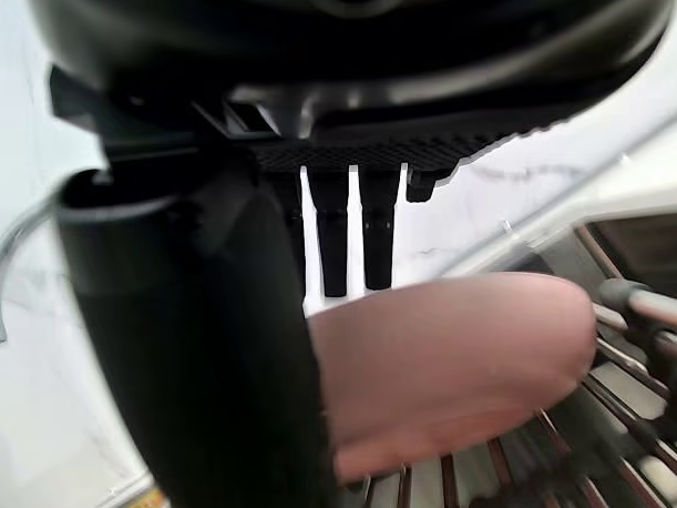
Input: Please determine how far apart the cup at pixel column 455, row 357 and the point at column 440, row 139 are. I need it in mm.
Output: 61
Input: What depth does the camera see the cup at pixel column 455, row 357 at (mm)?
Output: 94
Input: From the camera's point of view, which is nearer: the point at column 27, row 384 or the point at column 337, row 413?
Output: point at column 337, row 413
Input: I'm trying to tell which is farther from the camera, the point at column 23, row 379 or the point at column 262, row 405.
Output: point at column 23, row 379
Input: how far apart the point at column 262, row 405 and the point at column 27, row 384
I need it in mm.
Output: 581
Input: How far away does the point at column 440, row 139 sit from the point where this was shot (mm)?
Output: 65
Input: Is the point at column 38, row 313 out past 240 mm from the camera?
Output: Yes
